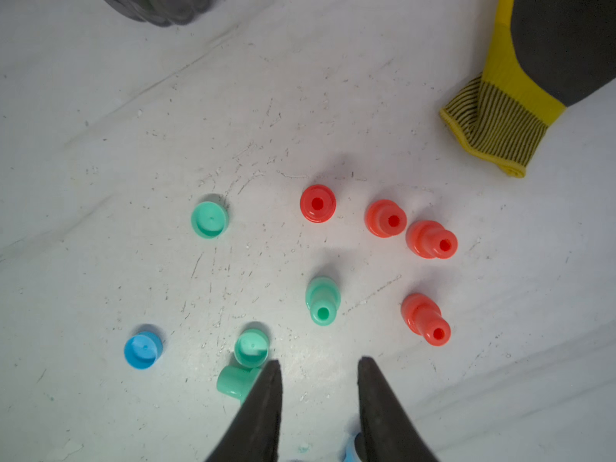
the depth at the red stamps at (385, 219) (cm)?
16.2 cm
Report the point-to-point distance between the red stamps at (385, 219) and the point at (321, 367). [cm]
12.7 cm
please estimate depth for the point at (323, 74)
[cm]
19.2 cm
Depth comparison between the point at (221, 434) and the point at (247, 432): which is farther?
the point at (221, 434)
